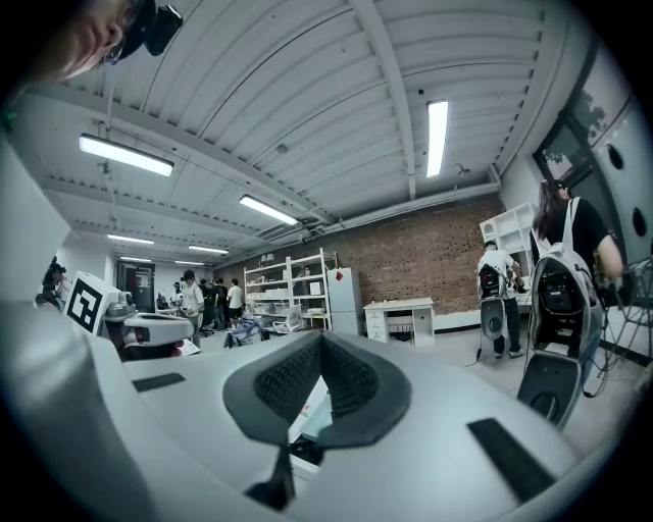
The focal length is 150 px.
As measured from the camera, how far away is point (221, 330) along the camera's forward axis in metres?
4.128

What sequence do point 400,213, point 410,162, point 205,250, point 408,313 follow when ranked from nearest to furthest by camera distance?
point 410,162
point 408,313
point 400,213
point 205,250

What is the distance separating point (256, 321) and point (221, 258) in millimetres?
4569

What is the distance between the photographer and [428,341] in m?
2.162

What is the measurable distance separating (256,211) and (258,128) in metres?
2.025

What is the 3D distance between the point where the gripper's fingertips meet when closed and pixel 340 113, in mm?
1996

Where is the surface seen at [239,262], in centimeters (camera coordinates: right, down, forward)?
(-324.0, 23.0, 544.5)

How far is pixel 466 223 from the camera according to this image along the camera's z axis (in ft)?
7.951

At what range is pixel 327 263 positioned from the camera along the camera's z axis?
12.814 feet

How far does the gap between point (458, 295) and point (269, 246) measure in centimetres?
520.4

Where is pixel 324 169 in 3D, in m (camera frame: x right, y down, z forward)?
(0.010, -1.338, 2.192)

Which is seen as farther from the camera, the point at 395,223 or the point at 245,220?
the point at 245,220

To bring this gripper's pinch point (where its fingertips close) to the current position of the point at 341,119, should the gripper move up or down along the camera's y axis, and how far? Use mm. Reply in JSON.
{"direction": "up", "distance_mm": 1575}

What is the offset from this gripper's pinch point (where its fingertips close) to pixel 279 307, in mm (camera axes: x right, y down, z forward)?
(-1158, 1259, 3670)

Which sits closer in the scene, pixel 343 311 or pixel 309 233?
pixel 343 311

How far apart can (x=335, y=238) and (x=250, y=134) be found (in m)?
2.869

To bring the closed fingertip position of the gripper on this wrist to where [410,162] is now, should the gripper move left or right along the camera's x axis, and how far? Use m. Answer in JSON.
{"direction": "right", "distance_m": 1.228}

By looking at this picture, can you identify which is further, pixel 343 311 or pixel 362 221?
pixel 362 221

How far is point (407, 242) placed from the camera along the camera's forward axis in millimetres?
3007

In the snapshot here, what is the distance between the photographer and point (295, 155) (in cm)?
185.2

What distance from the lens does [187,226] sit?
3.188 m

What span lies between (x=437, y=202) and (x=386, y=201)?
1.094 meters

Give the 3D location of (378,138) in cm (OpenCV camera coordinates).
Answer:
(68.8, -152.0, 163.5)

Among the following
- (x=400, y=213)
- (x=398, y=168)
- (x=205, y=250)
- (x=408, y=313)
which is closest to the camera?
(x=398, y=168)

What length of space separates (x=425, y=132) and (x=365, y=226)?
7.415 feet

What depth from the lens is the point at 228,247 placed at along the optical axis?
487.0 cm

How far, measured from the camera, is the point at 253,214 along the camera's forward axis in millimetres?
3299
